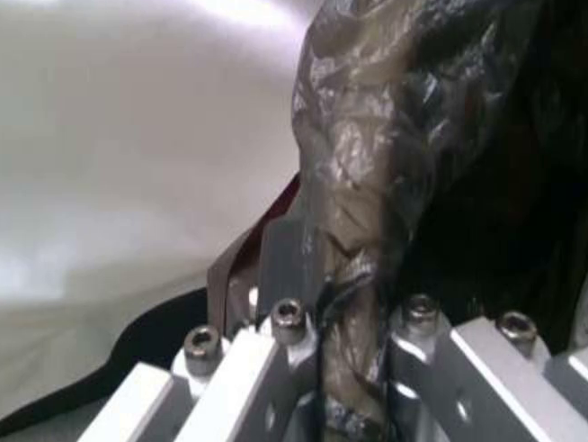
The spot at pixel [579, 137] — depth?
Estimated at 181 mm.
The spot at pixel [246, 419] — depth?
Estimated at 81 mm.
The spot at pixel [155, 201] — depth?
Estimated at 212 mm.
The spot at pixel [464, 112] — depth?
Estimated at 108 mm.
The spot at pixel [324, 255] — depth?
Estimated at 108 mm.
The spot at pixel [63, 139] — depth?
Estimated at 181 mm.
